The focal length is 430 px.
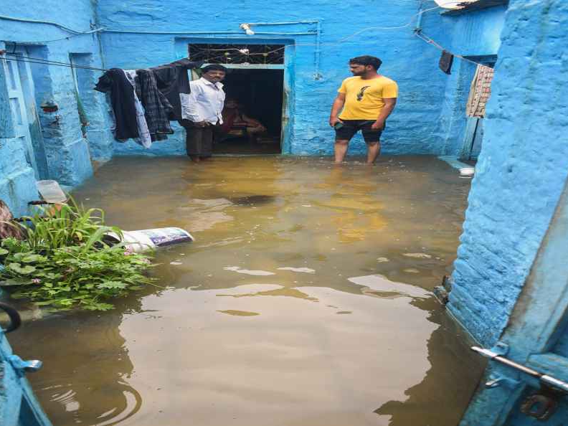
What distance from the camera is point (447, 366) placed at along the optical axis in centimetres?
258

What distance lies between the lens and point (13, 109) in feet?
17.7

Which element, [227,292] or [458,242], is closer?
[227,292]

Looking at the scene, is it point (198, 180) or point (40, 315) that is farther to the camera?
point (198, 180)

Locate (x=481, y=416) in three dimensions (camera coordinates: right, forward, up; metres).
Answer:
(0.80, 1.75, -0.83)

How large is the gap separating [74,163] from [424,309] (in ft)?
18.2

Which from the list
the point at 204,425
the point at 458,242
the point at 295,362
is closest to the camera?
the point at 204,425

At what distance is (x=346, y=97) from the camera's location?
24.2 feet

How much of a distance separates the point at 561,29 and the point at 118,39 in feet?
25.8

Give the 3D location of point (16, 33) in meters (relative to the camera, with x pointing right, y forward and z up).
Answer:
(-3.26, 5.09, 2.19)

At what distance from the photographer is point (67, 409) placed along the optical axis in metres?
2.15

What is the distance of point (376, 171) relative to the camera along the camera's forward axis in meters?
7.48

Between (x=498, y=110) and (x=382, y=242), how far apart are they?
2108 mm

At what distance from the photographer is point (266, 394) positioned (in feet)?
7.53

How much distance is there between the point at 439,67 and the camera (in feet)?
26.3

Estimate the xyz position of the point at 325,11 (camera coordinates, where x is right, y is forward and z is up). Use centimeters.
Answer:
(79, 810, 383)

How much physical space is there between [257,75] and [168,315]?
10.6 meters

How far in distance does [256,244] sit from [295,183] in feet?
8.84

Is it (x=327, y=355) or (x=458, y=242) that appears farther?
(x=458, y=242)

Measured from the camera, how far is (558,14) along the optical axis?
1.97m

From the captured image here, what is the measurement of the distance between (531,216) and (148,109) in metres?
5.13

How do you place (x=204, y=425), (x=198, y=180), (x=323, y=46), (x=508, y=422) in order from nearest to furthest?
(x=508, y=422) < (x=204, y=425) < (x=198, y=180) < (x=323, y=46)

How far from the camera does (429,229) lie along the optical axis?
4764mm
